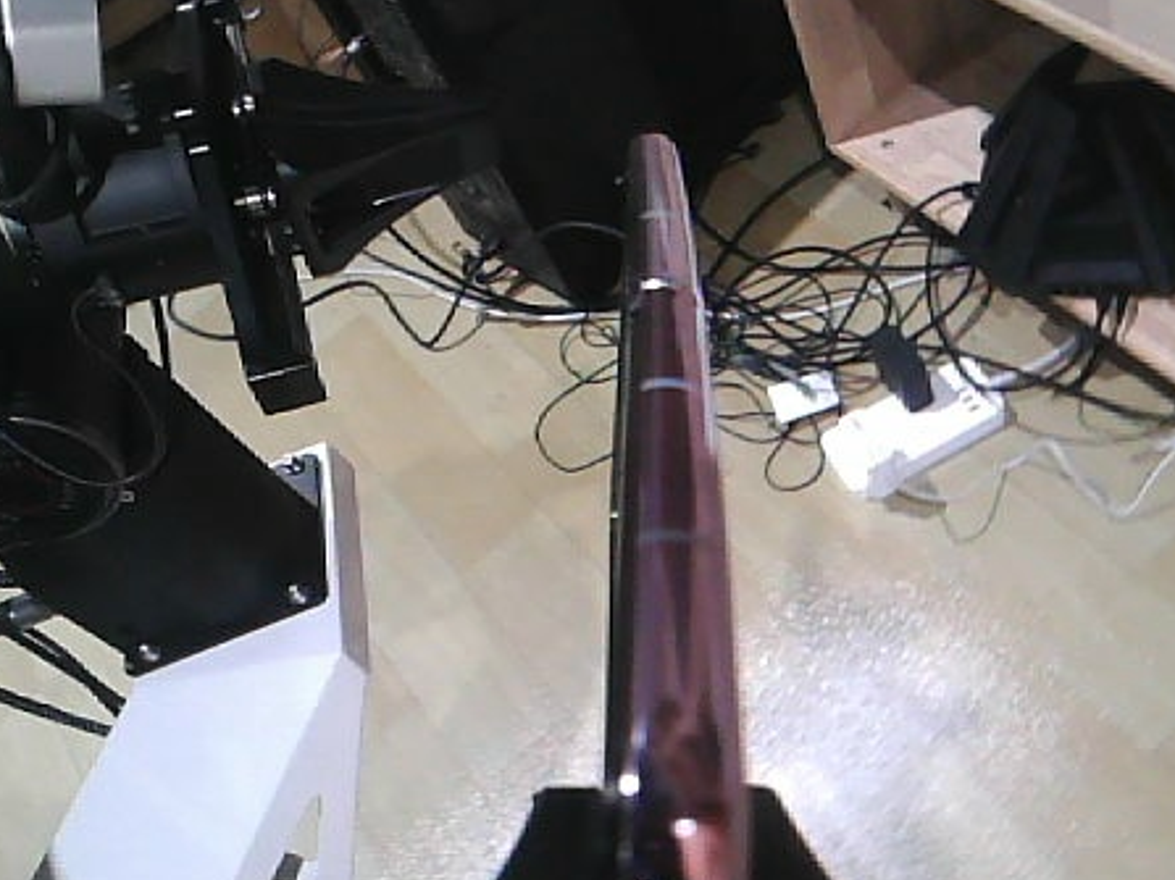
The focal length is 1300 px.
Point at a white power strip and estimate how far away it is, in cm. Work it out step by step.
Pixel: (879, 445)
Opposite edges: (836, 474), (978, 389)
Apparent size = sqrt((978 - 836)^2 + (474 - 389)^2) = 165 px
Physical size ≈ 17.3 cm
Distance = focal length * physical size / apparent size = 1300 * 17.3 / 165 = 136.3 cm
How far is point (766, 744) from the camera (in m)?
1.30
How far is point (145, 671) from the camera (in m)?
0.50
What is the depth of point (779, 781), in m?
1.28
